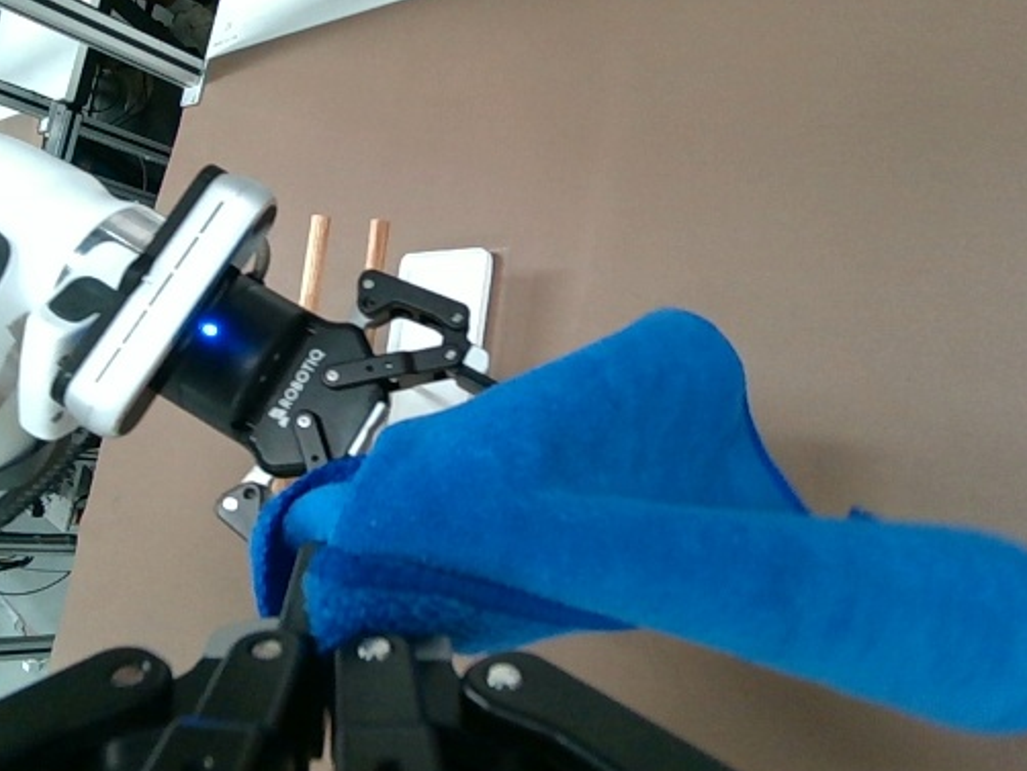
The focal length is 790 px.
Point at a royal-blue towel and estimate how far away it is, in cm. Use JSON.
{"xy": [604, 491], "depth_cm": 14.2}
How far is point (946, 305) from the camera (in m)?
0.425
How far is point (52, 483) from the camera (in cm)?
40.3
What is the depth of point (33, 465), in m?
0.375
